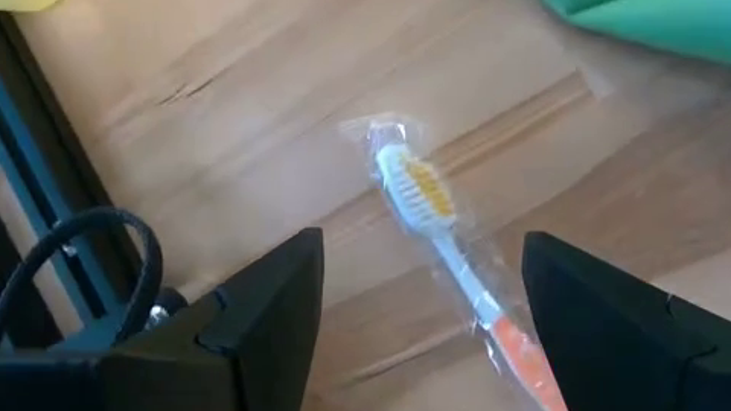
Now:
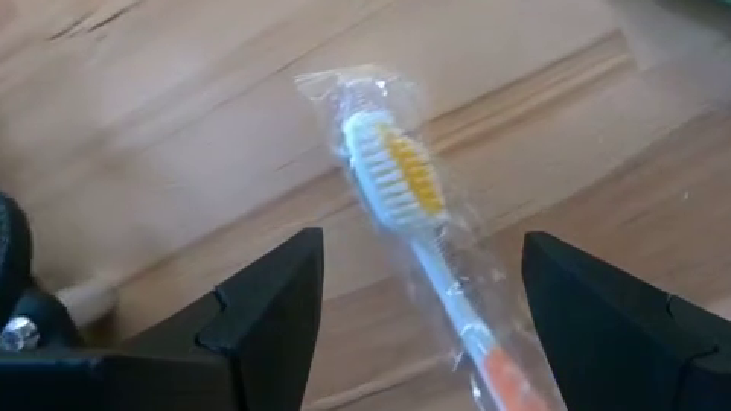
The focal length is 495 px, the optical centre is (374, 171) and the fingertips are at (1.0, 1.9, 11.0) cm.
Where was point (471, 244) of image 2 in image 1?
[477, 238]
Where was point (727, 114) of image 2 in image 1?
[666, 129]
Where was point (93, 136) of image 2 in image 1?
[194, 173]
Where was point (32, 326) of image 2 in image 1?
[164, 312]
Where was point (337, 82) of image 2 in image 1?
[369, 126]
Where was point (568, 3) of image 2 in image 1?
[539, 53]
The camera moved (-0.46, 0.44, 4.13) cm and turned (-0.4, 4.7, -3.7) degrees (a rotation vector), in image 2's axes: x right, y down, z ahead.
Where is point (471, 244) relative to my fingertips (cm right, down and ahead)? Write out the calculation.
Match in image 1: (477, 238)
Lens distortion: small
Without the rotation = (477, 238) rotated by (0.4, -4.7, 3.7) degrees = (431, 239)
Shift in x = 431 − 471 = -40 px
Pixels from centre = 431 − 374 = 57 px
Depth = (focal length × move right − pixels from centre × move ahead) / shift = (495 × (-0.46) − 57 × 4.13) / (-40) = (-227.7 − 235.41) / (-40) = -463.11 / (-40) = 11.6 cm
Right of the camera = (x − centre x) × depth / focal length = (471 − 374) × 11.6 / 495 = 2.3 cm
Down from the camera = (y − centre y) × depth / focal length = (244 − 171) × 11.6 / 495 = 1.7 cm
Offset = (right, down, depth) − fingertips = (2.3, 1.7, 11.6) − (1.0, 1.9, 11.0) = (1.3, -0.2, 0.6) cm
Would closing now pinch that exact spot? maybe
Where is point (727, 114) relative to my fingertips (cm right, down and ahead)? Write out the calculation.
Match in image 1: (666, 129)
Lens distortion: small
Without the rotation = (666, 129) rotated by (0.4, -4.7, 3.7) degrees = (616, 144)
Shift in x = 616 − 727 = -111 px
Pixels from centre = 616 − 374 = 242 px
Depth = (focal length × move right − pixels from centre × move ahead) / shift = (495 × (-0.46) − 242 × 4.13) / (-111) = (-227.7 − 999.46) / (-111) = -1227.16 / (-111) = 11.1 cm
Right of the camera = (x − centre x) × depth / focal length = (727 − 374) × 11.1 / 495 = 7.9 cm
Down from the camera = (y − centre y) × depth / focal length = (114 − 171) × 11.1 / 495 = -1.3 cm
Offset = (right, down, depth) − fingertips = (7.9, -1.3, 11.1) − (1.0, 1.9, 11.0) = (6.9, -3.2, 0.1) cm
Would closing now pinch that exact spot? no
